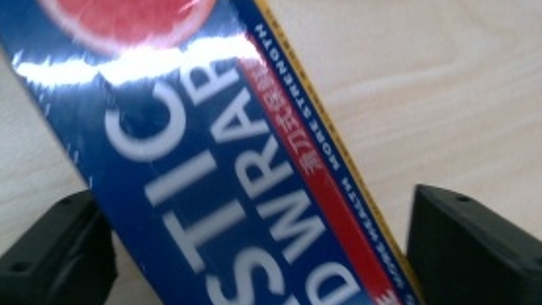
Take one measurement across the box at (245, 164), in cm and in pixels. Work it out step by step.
Real span: about 4.5 cm
Opposite edges: (121, 241), (319, 119)
Span in the image = sqrt((319 - 121)^2 + (241 - 119)^2) = 233 px
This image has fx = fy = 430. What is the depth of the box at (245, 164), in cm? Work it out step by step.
Distance = focal length * real span / span in the image = 430 * 4.5 / 233 = 8.3 cm
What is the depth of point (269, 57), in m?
0.081
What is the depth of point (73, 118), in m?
0.081
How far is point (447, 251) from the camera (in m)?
0.084
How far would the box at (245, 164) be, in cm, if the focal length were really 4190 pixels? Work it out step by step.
Distance = focal length * real span / span in the image = 4190 * 4.5 / 233 = 80.9 cm
